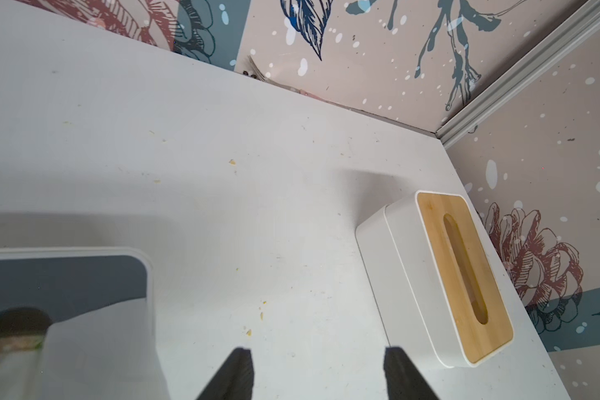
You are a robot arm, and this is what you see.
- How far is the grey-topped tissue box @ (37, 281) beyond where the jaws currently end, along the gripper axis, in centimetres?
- 5.5cm
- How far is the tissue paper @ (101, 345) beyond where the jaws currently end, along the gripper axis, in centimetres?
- 3.7cm
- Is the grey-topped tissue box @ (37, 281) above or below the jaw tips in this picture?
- above
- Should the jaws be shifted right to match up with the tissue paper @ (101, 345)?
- no
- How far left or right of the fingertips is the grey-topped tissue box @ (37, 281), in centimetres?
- 15.6cm to the left
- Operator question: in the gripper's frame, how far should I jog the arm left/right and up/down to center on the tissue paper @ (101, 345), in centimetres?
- 11.7cm to the left, 4.3cm down
